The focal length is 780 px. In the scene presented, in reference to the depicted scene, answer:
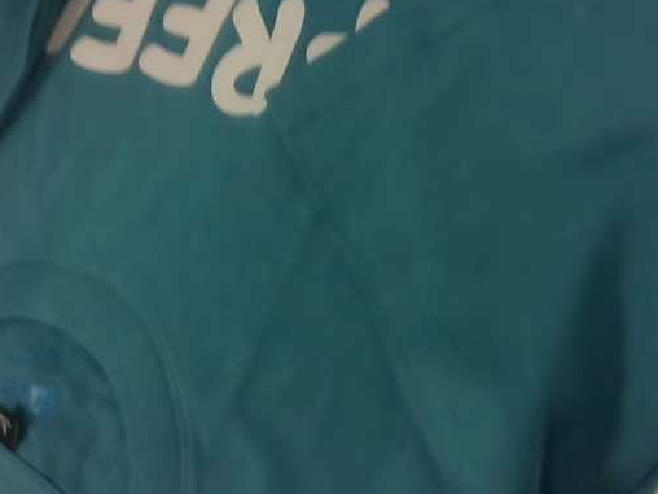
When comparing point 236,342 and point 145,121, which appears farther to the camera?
point 145,121

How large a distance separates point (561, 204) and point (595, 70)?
1.74 inches

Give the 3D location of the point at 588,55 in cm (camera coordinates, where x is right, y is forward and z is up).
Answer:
(8.2, 24.9, 6.1)

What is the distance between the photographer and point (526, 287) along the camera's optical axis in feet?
0.781

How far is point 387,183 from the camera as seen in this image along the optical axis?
0.269 metres

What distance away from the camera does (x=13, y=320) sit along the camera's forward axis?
32.9 centimetres

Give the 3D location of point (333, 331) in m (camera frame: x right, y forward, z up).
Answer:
(0.002, 0.263, -0.028)

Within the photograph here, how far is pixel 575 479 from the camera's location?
226 mm

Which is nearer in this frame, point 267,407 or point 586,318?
point 586,318

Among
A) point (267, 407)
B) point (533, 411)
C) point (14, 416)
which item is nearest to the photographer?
point (533, 411)

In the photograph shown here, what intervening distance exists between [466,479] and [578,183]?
9.4 centimetres

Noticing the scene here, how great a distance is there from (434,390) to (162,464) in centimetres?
10.3

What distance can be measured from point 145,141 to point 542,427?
19.3 cm

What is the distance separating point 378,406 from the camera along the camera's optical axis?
0.815 feet

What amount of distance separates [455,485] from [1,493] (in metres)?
0.183

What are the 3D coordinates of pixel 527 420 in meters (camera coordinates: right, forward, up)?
(0.057, 0.228, -0.050)

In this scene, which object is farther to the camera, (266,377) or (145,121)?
(145,121)

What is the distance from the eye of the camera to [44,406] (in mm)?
310

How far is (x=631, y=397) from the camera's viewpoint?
222mm

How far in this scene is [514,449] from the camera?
0.228 m

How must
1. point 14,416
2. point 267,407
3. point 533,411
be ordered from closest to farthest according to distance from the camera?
point 533,411
point 267,407
point 14,416

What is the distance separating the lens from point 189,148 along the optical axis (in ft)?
1.028

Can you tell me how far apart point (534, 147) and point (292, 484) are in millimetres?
132
